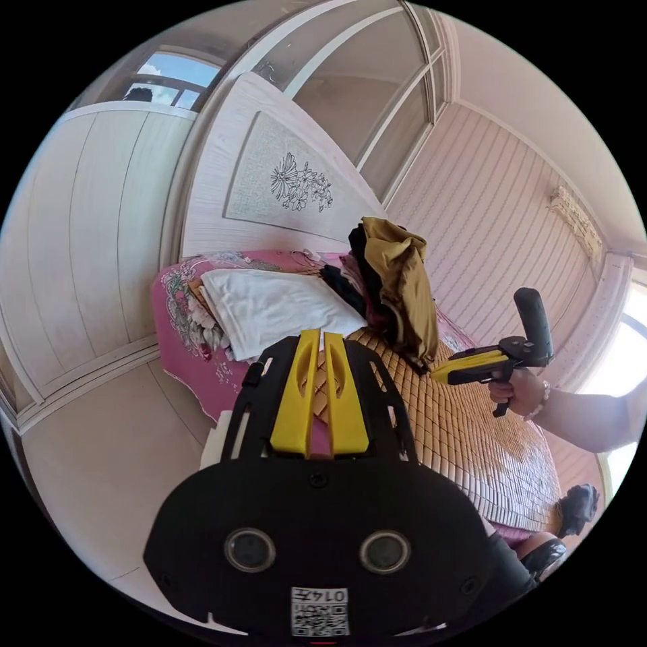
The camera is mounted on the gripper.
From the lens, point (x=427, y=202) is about 1585mm away.
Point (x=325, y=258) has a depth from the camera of 978mm.
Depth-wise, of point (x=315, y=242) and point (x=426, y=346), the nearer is point (x=426, y=346).
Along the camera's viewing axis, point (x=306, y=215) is 734mm out.
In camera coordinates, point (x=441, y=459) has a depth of 307mm.
